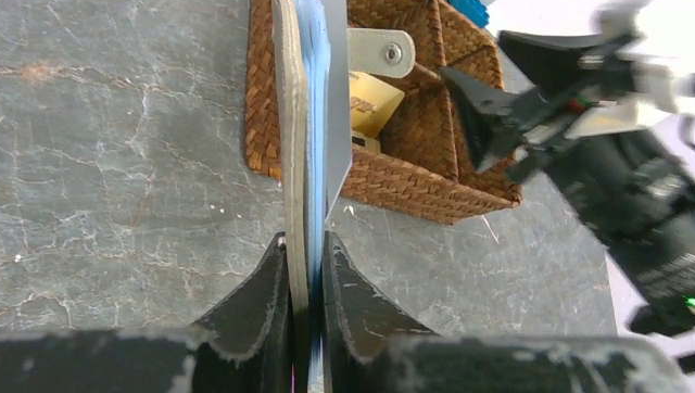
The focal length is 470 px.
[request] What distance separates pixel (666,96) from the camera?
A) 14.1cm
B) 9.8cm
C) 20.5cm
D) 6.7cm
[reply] C
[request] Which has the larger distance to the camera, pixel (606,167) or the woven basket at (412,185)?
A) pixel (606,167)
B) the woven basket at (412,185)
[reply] B
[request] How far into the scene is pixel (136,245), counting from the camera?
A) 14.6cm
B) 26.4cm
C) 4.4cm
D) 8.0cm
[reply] B
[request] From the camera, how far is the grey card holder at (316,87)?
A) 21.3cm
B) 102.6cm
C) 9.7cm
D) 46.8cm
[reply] C
